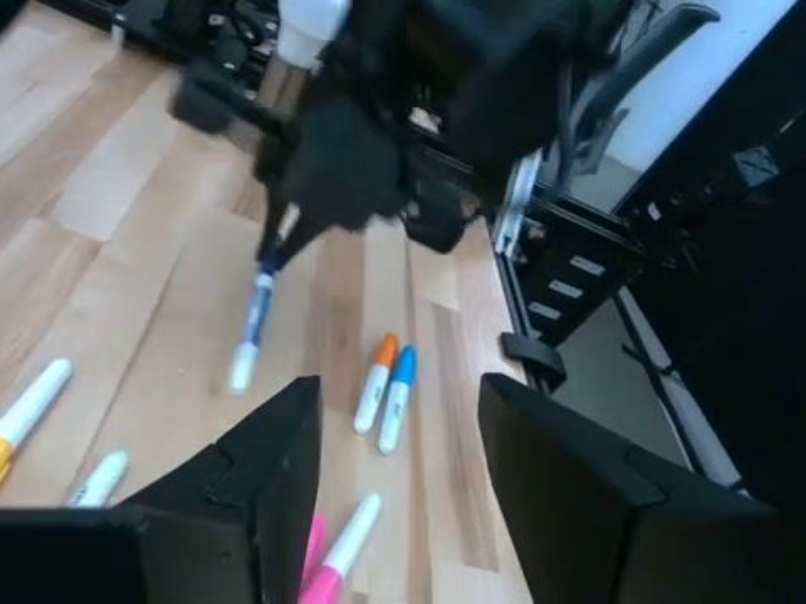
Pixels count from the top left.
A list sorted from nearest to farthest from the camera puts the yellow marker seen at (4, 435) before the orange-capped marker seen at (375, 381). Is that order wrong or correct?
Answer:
Correct
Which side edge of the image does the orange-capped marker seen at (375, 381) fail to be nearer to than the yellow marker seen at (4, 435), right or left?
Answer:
Left
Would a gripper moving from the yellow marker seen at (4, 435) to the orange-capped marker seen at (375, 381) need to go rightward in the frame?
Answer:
Yes
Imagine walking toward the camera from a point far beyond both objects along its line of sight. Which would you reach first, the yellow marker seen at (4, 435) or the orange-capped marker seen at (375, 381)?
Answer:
The orange-capped marker
